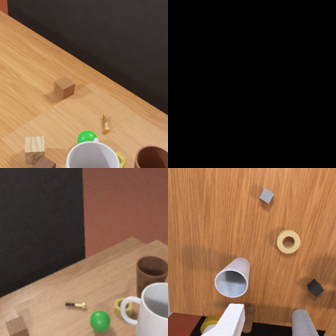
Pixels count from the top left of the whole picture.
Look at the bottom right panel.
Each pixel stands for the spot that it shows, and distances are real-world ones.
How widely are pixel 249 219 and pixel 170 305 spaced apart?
368 mm

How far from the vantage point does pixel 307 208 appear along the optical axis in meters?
0.312

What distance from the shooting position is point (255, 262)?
383mm

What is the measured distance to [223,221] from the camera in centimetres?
35.9

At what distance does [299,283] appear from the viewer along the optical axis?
0.385 m

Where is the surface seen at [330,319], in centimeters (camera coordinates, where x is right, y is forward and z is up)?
(26.9, 41.3, -23.0)

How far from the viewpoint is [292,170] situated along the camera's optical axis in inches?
11.52

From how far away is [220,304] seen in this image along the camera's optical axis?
0.450 meters

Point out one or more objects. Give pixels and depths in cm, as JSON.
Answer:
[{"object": "cube", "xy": [266, 195], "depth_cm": 29.8}, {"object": "cup", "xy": [233, 279], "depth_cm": 37.1}, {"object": "cylinder", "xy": [249, 317], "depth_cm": 38.0}]

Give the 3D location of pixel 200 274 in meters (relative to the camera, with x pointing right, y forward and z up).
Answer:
(-0.141, 0.422, -0.066)

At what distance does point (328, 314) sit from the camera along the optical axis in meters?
0.409

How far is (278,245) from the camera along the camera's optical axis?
0.337 metres
